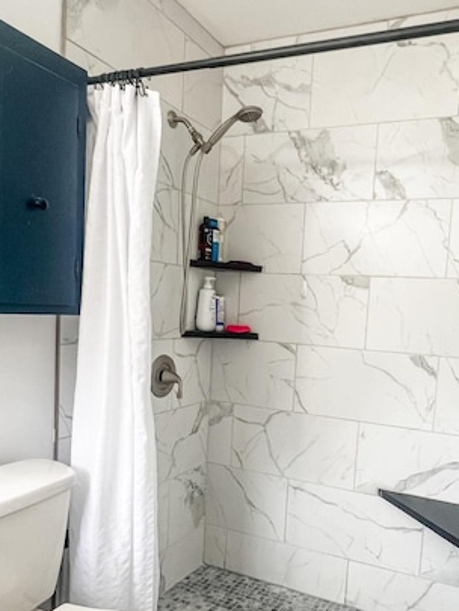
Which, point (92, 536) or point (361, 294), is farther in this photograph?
point (361, 294)

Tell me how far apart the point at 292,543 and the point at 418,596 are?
56 cm

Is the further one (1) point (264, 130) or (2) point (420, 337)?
(1) point (264, 130)

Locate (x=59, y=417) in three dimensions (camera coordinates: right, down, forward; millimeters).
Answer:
(-523, 362, 1647)

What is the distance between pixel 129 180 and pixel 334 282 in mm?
943

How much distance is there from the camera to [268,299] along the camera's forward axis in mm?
2253

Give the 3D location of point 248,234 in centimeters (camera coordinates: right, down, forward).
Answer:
(10, -30, 231)

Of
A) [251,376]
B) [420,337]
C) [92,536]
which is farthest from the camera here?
[251,376]

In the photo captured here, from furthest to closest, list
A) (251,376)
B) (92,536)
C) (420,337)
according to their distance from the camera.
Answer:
(251,376) > (420,337) > (92,536)

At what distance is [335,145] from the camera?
2132 mm

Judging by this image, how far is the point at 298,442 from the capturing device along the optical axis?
2.14 meters

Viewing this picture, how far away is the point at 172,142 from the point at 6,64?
0.85 metres

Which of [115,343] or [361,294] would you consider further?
[361,294]

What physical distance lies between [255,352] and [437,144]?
1106mm

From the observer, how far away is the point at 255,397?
7.41 ft

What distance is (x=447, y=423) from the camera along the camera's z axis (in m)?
1.85

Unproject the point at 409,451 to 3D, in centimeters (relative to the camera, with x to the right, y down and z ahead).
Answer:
(72, 58, 191)

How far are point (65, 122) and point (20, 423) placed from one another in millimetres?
855

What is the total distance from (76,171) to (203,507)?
5.15 ft

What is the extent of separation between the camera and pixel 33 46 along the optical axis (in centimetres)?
141

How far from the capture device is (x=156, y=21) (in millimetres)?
2036

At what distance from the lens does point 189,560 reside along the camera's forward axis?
7.41 feet

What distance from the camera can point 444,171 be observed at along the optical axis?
1913mm
